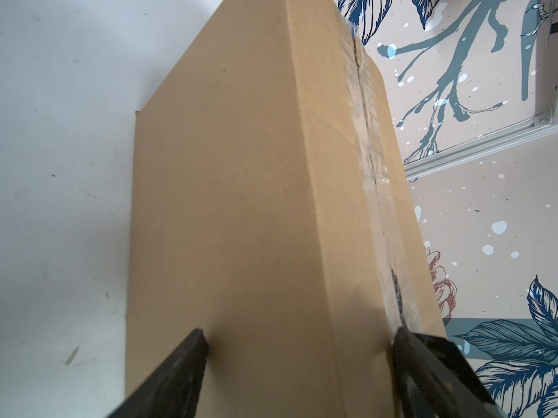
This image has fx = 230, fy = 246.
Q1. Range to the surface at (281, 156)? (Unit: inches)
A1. 3.4 in.

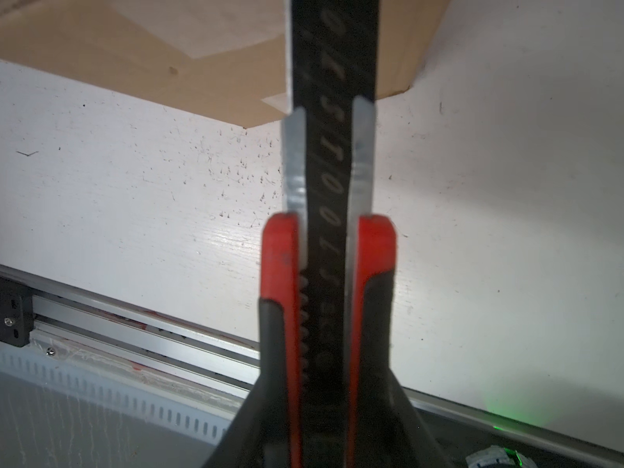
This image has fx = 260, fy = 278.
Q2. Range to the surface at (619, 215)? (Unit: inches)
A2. 7.0 in.

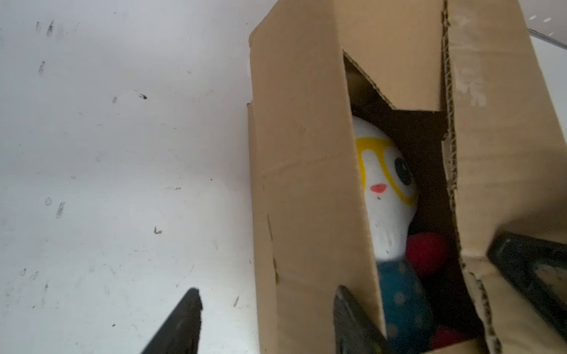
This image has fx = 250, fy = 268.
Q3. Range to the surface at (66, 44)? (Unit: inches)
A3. 8.1 in.

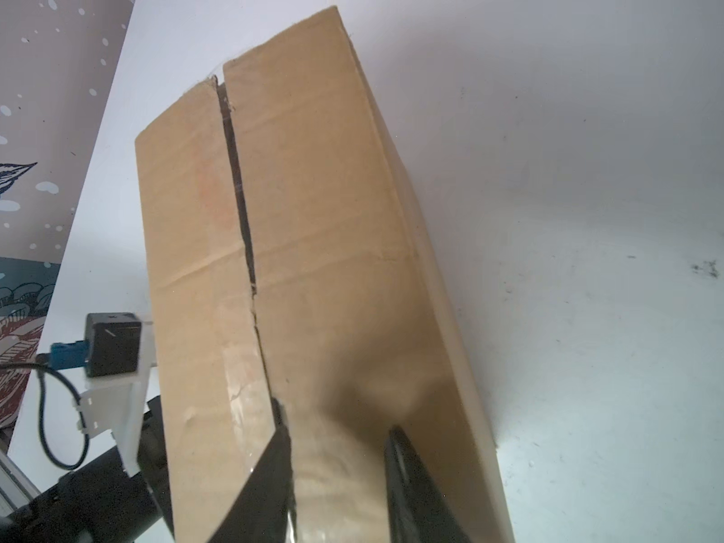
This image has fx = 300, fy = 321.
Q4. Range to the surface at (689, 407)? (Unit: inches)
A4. 8.4 in.

